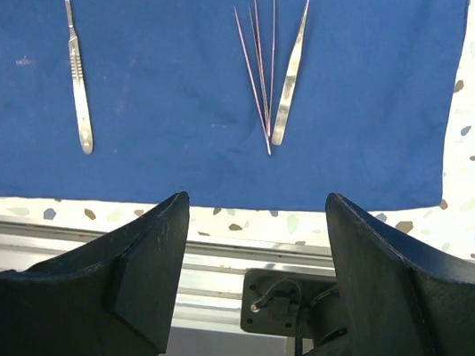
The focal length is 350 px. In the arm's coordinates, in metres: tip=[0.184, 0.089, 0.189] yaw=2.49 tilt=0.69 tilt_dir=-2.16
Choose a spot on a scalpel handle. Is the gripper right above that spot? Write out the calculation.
Scalpel handle: pixel (79, 84)
Spot straight below the gripper: (269, 142)
Offset right in the image ≈ -0.172 m
Offset up in the image ≈ 0.054 m
Image right, in the arm's axes = (cos(yaw), sin(yaw)) = (cos(2.49), sin(2.49)) = (-0.795, 0.606)
Image up, in the arm's axes = (-sin(yaw), cos(yaw)) = (-0.606, -0.795)
Move = offset right · image right + offset up · image up = -0.172 · (-0.795, 0.606) + 0.054 · (-0.606, -0.795) = (0.104, -0.147) m
New position = tip + move = (0.184, 0.089) + (0.104, -0.147) = (0.288, -0.058) m
Distance to move = √(0.104² + (-0.147)²) = 0.180 m
Lined up (within 0.02 m)? 0.180 ≥ 0.02, so no
